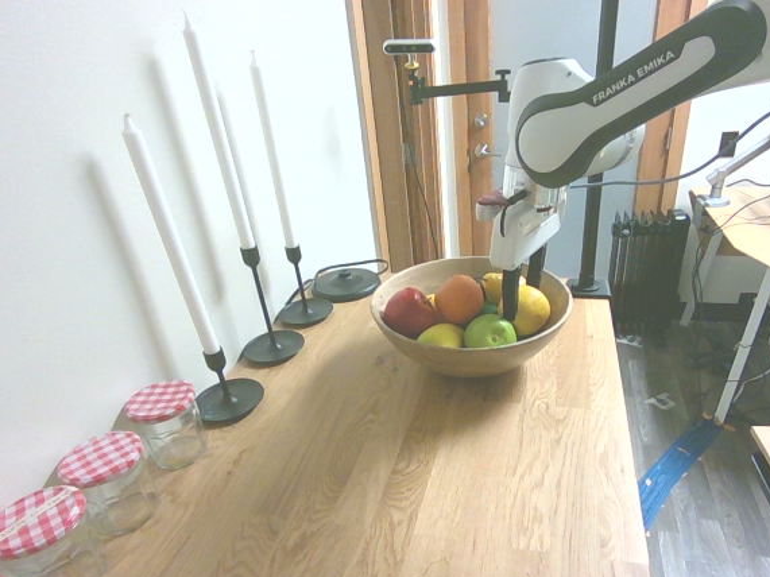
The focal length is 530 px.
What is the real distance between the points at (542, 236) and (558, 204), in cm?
6.9
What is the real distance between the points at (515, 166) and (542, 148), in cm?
14.9
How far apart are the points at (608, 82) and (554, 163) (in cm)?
9.1
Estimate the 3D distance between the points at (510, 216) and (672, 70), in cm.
25.3
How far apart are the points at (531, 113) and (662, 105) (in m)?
0.133
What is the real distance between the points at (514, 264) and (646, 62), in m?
0.286
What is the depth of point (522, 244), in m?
0.710
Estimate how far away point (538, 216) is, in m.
0.746
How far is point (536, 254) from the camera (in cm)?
82.6
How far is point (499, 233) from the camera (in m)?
0.690
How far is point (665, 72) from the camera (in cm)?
47.8
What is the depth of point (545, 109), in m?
0.554
